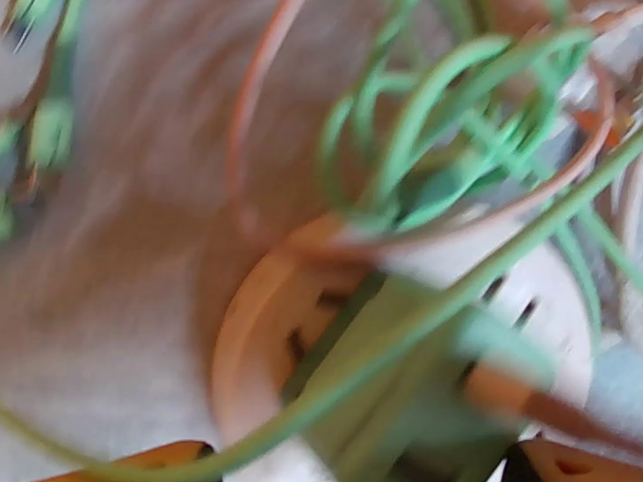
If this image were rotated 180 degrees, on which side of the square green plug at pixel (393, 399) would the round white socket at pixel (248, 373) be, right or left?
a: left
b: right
b
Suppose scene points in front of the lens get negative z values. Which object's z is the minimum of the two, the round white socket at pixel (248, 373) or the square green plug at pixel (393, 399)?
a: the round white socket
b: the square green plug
a
